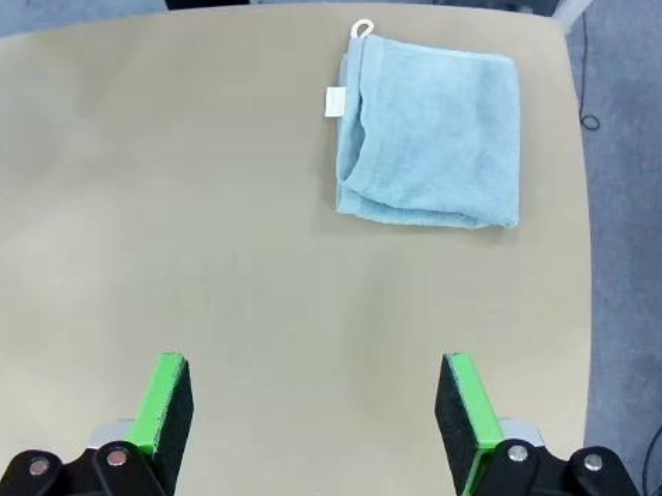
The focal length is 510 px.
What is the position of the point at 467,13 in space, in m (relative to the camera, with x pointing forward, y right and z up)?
(0.503, 0.151, 0.254)

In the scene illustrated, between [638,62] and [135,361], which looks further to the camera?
[638,62]

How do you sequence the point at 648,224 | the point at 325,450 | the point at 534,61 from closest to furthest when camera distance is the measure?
the point at 325,450, the point at 534,61, the point at 648,224

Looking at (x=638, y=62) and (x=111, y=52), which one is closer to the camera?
(x=111, y=52)

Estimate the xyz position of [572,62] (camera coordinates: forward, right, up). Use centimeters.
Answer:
(143.2, 77.9, 58.5)

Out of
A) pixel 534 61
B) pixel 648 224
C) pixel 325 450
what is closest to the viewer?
pixel 325 450

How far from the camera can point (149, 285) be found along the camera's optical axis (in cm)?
47.1

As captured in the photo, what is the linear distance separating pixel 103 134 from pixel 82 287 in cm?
16.0

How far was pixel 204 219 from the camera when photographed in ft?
1.57

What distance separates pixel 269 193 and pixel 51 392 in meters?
0.31

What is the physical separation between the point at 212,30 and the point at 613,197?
1341 mm

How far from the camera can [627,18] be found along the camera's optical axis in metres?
1.45

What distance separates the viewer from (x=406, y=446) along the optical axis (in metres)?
0.46

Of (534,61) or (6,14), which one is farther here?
(6,14)

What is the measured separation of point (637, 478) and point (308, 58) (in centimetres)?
161.2

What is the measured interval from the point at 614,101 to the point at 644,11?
43.7 centimetres

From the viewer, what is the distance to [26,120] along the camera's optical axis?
486 millimetres

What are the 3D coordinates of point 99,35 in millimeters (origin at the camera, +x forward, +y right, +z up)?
(496, -257, 238)

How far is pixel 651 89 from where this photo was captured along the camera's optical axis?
143.1 centimetres

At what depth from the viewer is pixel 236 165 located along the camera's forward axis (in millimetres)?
482

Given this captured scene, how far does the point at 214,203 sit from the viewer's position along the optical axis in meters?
0.48

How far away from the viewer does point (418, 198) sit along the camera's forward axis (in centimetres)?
45.2

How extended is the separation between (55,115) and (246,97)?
21.5cm
